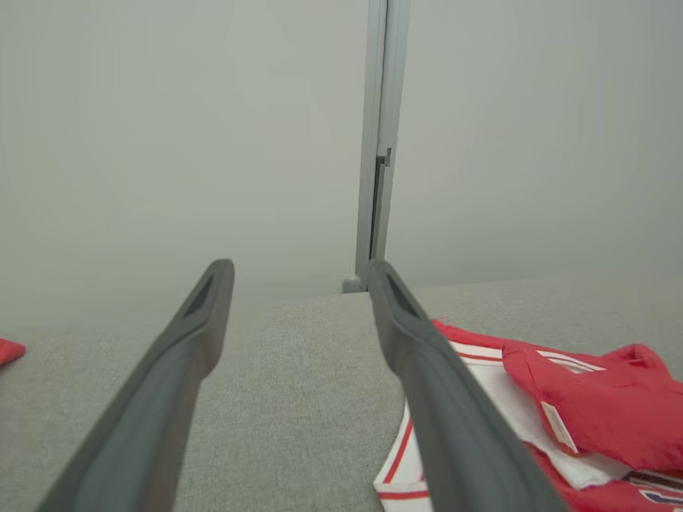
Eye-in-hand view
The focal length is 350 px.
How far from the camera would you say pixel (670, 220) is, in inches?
34.1 in.
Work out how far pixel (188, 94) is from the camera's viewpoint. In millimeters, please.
528 mm.
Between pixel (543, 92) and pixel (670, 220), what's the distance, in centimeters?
50.6 cm.
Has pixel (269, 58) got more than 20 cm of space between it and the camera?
Yes.
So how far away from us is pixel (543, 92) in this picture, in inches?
26.2 in.
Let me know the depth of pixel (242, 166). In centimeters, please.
59.2 cm.
